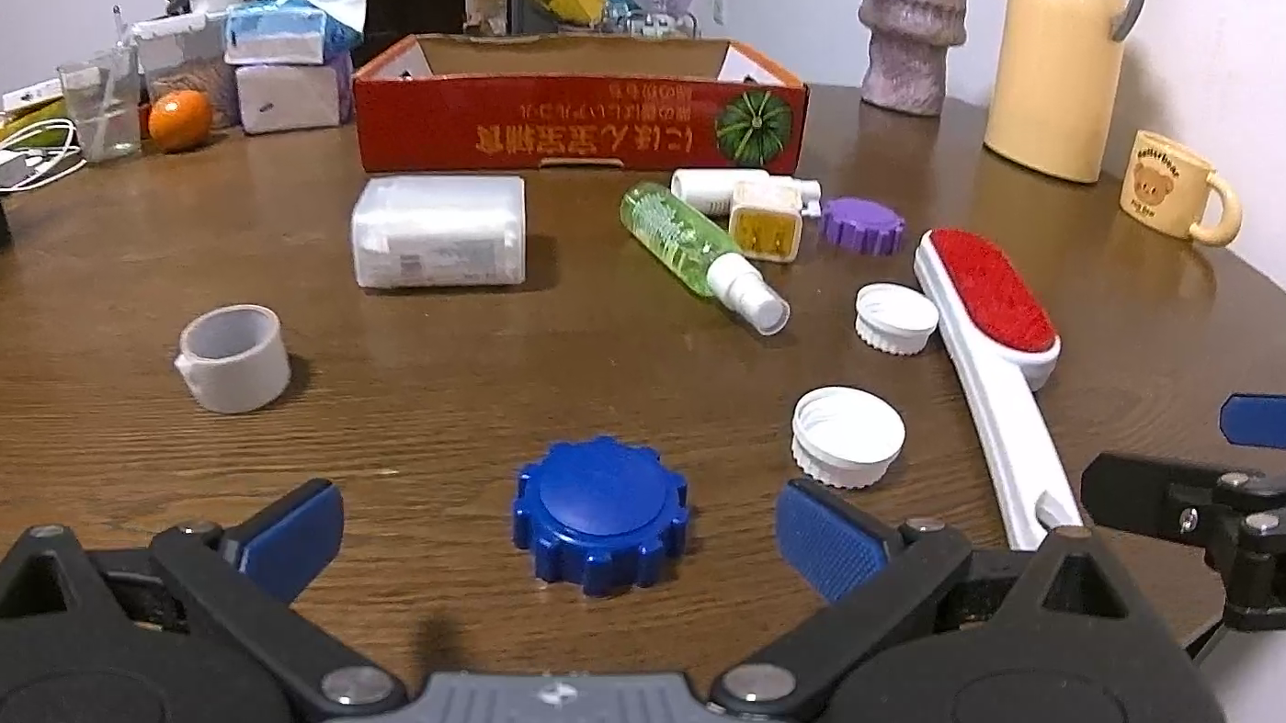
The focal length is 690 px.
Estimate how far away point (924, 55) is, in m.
0.687
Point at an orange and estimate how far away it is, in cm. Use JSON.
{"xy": [184, 116], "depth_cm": 54.9}
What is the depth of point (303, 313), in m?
0.316
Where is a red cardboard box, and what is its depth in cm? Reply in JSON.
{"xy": [444, 103], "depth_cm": 45.9}
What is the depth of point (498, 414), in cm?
25.7
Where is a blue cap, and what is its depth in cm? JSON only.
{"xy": [602, 514], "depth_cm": 19.0}
